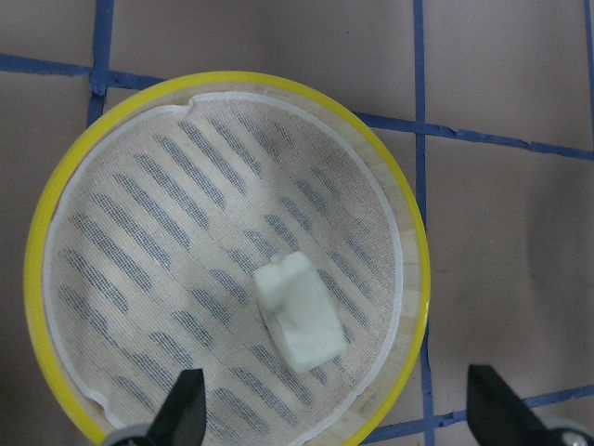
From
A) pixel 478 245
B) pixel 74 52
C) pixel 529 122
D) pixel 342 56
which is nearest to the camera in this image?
pixel 74 52

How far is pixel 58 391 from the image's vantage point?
19.0 centimetres

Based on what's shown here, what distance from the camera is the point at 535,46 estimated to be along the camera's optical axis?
0.423 meters

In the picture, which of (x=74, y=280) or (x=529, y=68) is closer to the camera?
(x=74, y=280)

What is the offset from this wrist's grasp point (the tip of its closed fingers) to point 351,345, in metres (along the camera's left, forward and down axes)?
(-0.022, 0.124, 0.022)

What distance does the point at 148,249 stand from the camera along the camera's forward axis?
23.6 centimetres

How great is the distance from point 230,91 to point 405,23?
192mm

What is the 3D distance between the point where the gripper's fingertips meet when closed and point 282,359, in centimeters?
11.1

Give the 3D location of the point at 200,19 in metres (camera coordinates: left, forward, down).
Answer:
(0.065, 0.285, -0.136)

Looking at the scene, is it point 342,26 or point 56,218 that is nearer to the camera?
point 56,218

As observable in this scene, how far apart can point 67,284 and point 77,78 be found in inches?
4.82

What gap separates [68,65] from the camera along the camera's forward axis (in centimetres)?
25.0

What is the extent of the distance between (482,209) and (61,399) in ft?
1.107

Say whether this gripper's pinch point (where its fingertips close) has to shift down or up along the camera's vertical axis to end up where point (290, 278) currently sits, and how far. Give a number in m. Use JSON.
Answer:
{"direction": "up", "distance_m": 0.025}

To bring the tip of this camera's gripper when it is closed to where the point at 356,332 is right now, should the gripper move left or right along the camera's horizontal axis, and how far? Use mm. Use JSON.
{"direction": "right", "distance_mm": 26}

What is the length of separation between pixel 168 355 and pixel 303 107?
0.164m

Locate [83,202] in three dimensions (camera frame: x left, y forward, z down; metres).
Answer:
(0.110, 0.219, -0.012)

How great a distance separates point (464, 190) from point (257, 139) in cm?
20.0

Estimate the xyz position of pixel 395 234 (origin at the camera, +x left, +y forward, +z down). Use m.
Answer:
(-0.063, 0.281, 0.006)

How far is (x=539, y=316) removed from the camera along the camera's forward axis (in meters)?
0.398

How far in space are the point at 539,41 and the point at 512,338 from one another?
291 mm

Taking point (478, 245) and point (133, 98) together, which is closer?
point (133, 98)

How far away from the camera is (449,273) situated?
0.358 metres

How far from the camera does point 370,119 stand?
33.6 cm

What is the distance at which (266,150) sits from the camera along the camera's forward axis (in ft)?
0.873

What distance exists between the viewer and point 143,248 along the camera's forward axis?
235mm

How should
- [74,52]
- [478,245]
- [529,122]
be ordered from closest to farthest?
[74,52] → [478,245] → [529,122]
